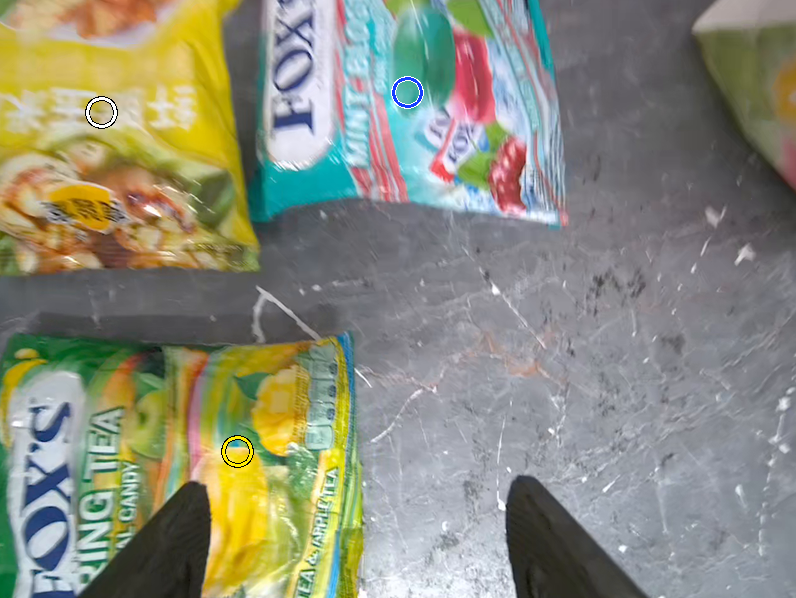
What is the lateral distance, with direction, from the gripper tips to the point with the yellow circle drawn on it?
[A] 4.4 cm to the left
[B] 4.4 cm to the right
[A]
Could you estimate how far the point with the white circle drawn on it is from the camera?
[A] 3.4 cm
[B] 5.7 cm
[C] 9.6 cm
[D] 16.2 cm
[D]
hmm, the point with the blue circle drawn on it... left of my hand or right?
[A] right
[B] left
[A]
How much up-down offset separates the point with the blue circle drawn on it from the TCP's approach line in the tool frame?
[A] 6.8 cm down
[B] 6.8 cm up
[B]
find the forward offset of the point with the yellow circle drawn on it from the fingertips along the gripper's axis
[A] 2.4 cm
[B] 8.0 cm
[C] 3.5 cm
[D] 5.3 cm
[D]
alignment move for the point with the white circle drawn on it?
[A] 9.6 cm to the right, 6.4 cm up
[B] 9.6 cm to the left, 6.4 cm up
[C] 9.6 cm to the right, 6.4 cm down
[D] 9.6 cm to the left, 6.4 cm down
[B]
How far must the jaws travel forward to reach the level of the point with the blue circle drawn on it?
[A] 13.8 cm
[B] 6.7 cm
[A]
